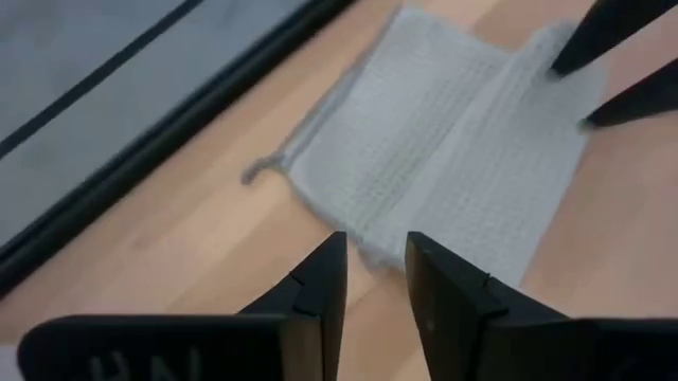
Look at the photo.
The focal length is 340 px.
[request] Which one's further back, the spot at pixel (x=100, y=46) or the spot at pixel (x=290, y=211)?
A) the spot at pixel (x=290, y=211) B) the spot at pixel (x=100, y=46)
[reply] B
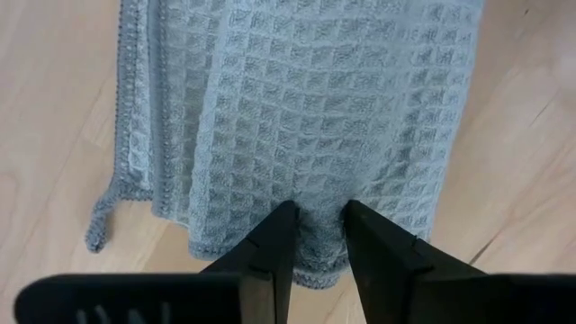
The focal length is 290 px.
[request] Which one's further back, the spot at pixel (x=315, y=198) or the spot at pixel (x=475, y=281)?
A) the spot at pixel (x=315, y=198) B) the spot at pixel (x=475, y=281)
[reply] A
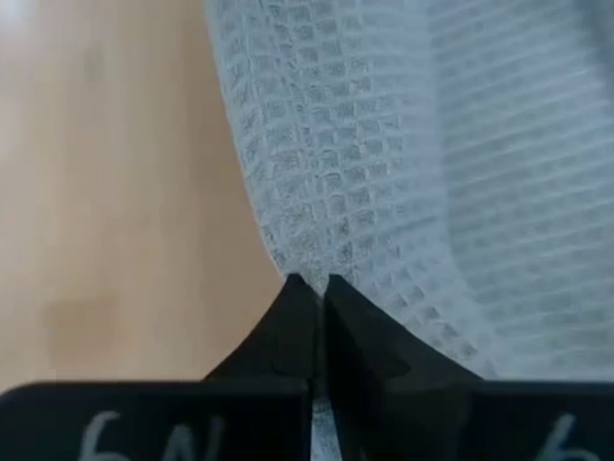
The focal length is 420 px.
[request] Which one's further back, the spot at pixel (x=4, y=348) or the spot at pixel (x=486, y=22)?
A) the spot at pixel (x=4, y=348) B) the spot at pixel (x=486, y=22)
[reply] A
